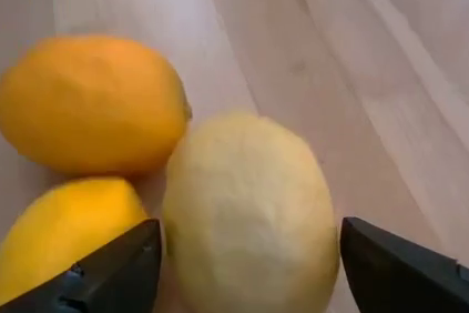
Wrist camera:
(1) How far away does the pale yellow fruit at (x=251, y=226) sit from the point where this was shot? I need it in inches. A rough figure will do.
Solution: roughly 4 inches
